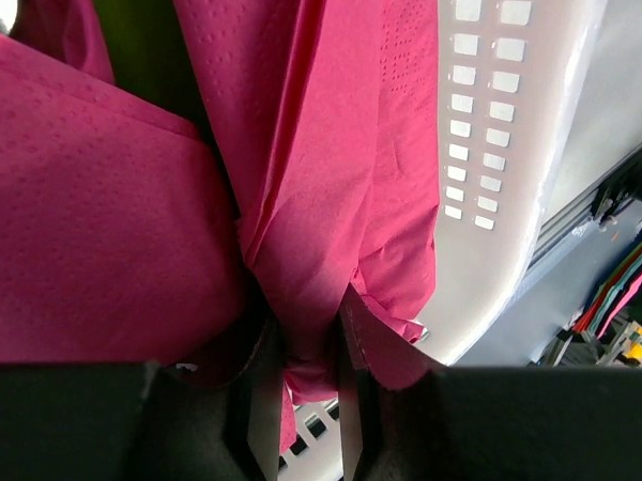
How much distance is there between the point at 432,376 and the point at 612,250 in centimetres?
103.0

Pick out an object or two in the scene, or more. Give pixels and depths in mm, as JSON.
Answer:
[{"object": "paper napkin", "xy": [324, 138], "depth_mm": 88}]

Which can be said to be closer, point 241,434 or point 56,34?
point 241,434

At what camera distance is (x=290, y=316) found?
0.107 meters

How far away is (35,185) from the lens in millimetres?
74

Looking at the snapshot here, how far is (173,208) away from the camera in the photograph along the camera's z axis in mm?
91

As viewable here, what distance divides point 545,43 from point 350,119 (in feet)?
0.234

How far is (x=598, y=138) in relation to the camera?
0.491m

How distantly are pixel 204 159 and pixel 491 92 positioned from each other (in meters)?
0.100

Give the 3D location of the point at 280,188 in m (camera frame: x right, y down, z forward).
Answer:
(-0.008, -0.011, 0.086)

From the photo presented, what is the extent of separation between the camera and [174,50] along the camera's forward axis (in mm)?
82

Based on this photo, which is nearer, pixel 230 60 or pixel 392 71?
pixel 230 60

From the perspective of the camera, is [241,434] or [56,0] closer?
[241,434]

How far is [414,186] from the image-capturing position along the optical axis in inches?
5.56

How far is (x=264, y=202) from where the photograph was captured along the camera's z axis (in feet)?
0.291

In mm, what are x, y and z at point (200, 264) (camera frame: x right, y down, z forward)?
(-29, 6, 101)

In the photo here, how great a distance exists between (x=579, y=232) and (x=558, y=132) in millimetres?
590

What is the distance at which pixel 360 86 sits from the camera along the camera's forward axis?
9.0cm
